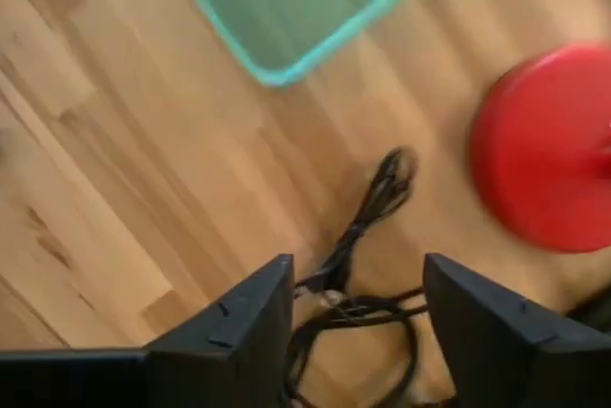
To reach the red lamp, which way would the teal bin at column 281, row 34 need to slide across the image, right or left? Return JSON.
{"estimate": "right"}

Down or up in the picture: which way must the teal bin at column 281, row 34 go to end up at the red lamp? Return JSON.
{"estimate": "down"}

